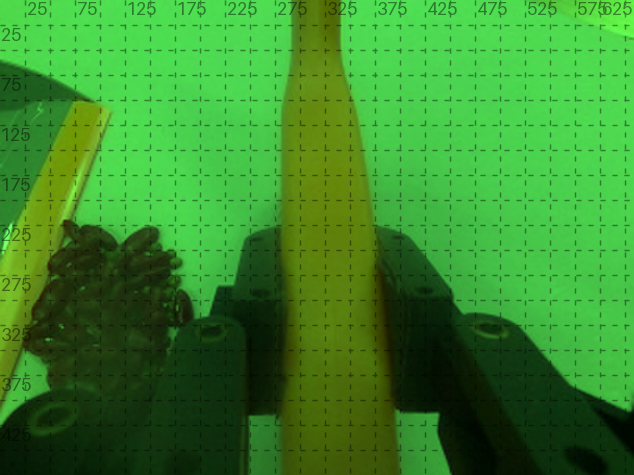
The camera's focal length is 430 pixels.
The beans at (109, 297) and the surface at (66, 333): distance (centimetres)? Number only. 1.8
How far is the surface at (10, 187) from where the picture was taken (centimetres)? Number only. 17.5
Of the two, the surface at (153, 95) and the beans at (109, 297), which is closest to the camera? beans at (109, 297)
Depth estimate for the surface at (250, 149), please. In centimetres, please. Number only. 19.9
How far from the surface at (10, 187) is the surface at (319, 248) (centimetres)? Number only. 15.6
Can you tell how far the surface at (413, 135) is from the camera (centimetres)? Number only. 21.3
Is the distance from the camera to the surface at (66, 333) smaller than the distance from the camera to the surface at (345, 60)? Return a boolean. true
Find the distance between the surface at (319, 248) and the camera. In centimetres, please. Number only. 9.5
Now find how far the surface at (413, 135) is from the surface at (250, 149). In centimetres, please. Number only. 7.9
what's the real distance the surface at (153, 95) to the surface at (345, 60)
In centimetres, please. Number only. 10.5
